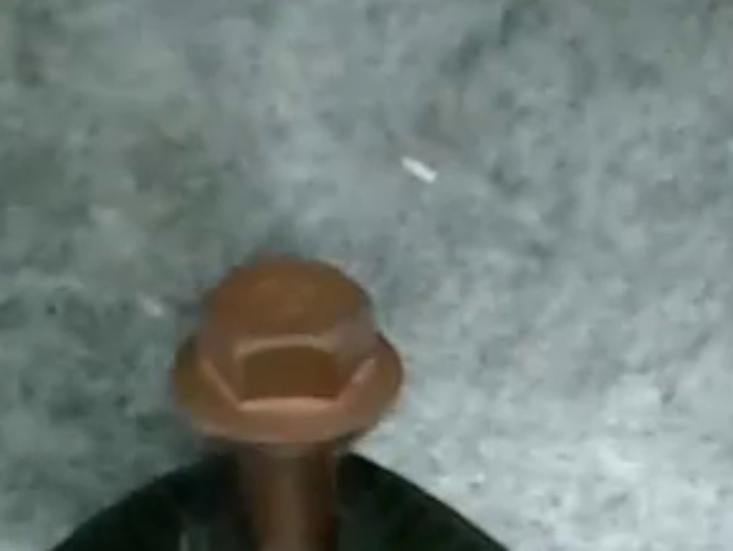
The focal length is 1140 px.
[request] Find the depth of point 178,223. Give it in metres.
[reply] I'd say 0.105 m.
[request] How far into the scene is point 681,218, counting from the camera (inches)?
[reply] Its depth is about 4.6 in.
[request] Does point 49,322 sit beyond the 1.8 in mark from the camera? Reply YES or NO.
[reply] YES
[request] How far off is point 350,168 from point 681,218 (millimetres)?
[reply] Approximately 36 mm.
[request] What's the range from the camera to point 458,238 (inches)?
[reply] 4.4 in.
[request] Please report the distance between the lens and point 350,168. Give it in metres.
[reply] The depth is 0.107 m.
